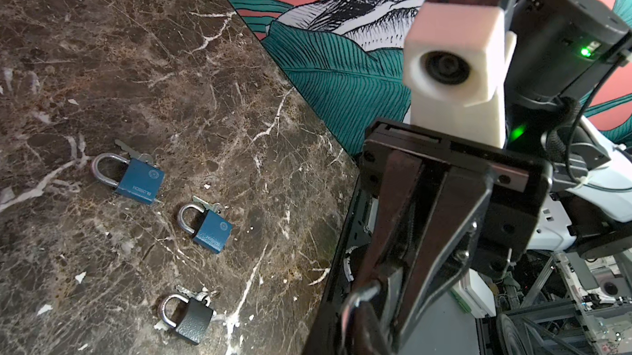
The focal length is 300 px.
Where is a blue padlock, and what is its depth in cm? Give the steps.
Location: (141, 181)
Endpoints: (119, 193), (132, 158)
Apparent size = √((132 - 119)² + (193 - 158)²) = 37 px
Actual size ≈ 3.6 cm
Distance from the camera = focal length × actual size / apparent size = 300 × 3.6 / 37 = 29.2 cm
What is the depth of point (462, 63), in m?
0.11
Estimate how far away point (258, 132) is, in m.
0.50
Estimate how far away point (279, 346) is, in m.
0.37
